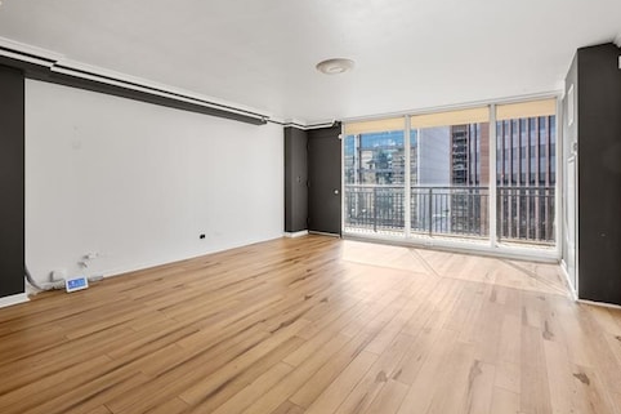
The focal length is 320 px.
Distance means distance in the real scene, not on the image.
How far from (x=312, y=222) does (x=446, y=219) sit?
9.01ft

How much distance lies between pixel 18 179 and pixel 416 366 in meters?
3.92

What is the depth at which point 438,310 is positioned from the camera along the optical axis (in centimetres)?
316

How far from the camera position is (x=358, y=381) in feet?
6.72

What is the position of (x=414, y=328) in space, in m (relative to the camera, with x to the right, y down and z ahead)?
(0.83, 0.98, 2.77)

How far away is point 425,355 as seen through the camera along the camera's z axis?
2.37 m

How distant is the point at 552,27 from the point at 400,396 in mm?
3126

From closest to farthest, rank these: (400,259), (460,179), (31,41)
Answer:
(31,41) → (400,259) → (460,179)

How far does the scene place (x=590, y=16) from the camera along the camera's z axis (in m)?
2.58

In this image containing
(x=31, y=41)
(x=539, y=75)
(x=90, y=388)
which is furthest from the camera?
(x=539, y=75)

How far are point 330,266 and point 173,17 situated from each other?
3.54 meters

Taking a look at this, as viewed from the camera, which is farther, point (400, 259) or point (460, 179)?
point (460, 179)

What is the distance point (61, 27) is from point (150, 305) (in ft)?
8.61

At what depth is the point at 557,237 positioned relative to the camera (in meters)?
5.10

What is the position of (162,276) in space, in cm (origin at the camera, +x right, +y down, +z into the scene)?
(-190, 87, 402)

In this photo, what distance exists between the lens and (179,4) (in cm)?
217

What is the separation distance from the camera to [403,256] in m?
5.31

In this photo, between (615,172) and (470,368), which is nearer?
(470,368)

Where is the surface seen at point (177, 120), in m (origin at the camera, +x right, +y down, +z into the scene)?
(-2.04, -1.32, 4.63)

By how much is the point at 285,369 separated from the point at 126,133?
141 inches

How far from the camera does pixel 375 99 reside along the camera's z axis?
5100 mm

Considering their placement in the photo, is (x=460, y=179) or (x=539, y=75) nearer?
(x=539, y=75)

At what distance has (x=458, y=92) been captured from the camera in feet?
15.6
